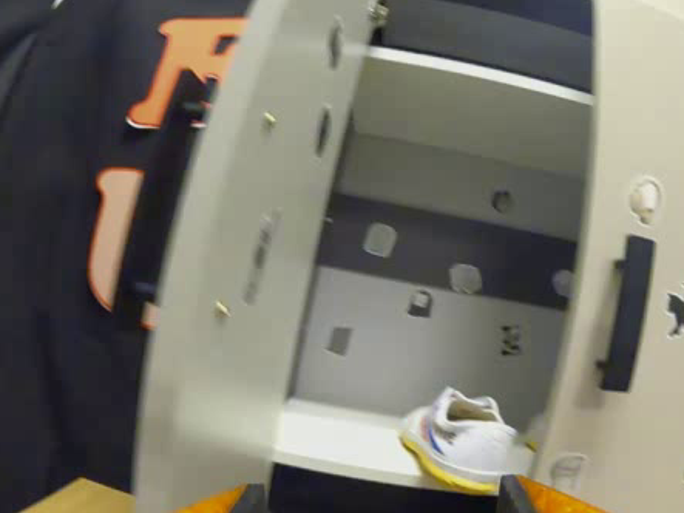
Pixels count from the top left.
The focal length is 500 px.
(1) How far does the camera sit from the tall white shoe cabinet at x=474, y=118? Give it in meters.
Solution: about 0.580m
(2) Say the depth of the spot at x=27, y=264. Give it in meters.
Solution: about 0.805m
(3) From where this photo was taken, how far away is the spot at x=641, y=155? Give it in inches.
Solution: about 15.1in
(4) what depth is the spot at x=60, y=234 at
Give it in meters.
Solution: about 0.844m
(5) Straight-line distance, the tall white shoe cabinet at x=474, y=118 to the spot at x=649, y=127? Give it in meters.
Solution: about 0.236m
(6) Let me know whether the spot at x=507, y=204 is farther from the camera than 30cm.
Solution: yes
